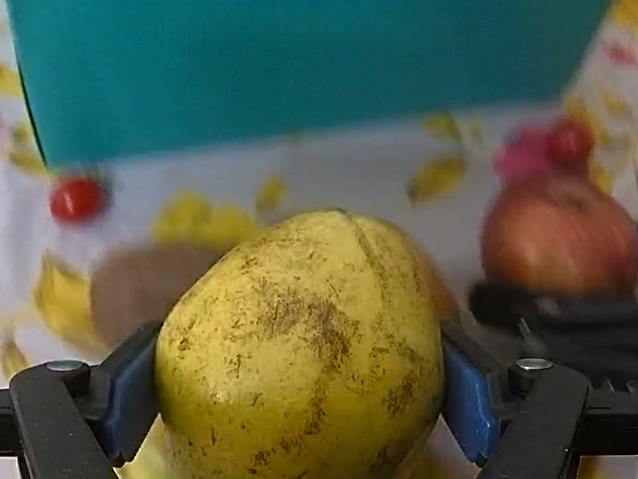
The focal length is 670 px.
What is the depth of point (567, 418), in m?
0.081
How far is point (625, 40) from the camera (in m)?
0.414
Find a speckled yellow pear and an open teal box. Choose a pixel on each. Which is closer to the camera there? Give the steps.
Speckled yellow pear: pixel (294, 349), depth ≈ 11.3 cm
Open teal box: pixel (294, 48), depth ≈ 26.6 cm
Compare the depths: 11.3 < 26.6
Answer: speckled yellow pear
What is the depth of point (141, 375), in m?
0.118
